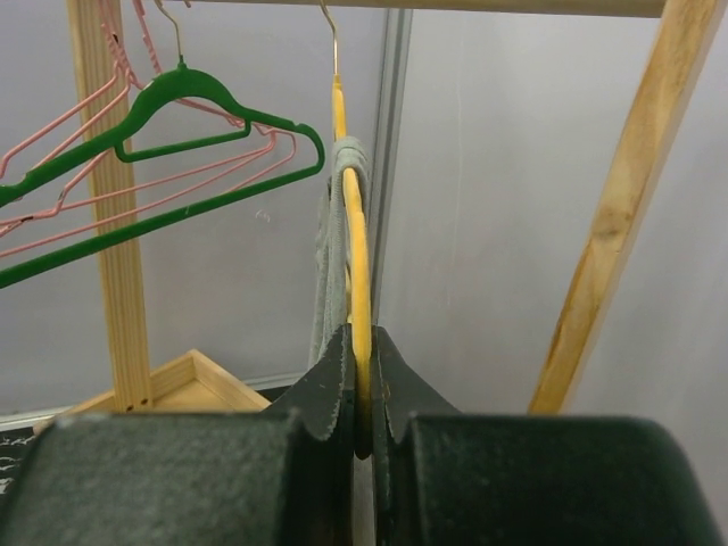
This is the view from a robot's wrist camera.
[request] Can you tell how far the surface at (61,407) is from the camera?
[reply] 726 mm.
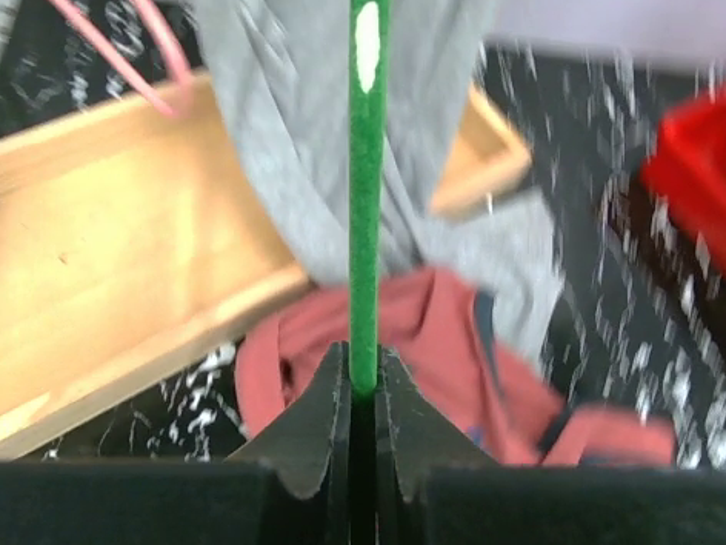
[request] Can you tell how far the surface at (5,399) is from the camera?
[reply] 461 mm.
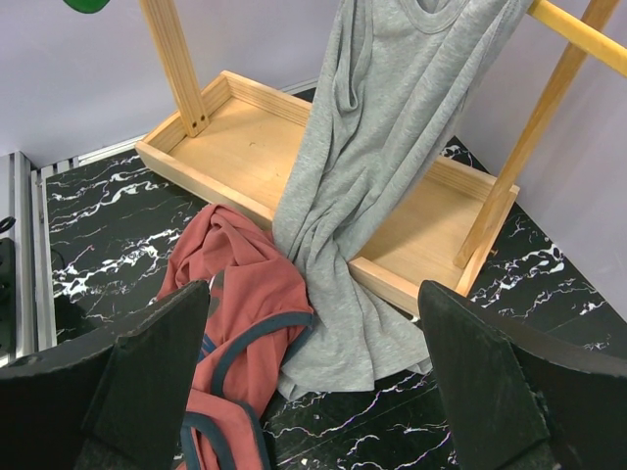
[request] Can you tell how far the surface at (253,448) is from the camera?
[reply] 400 mm.
